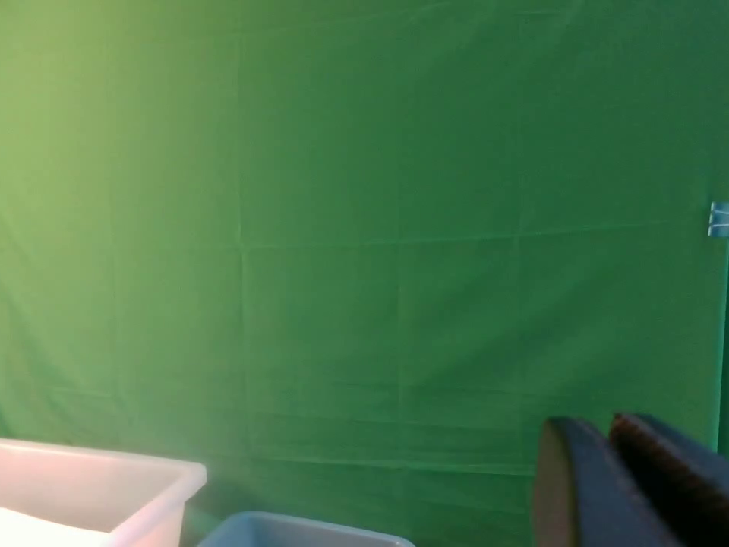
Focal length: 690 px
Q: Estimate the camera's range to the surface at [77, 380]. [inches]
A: 34.7 inches.
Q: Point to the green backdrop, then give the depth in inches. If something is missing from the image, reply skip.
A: [336, 227], 30.1 inches
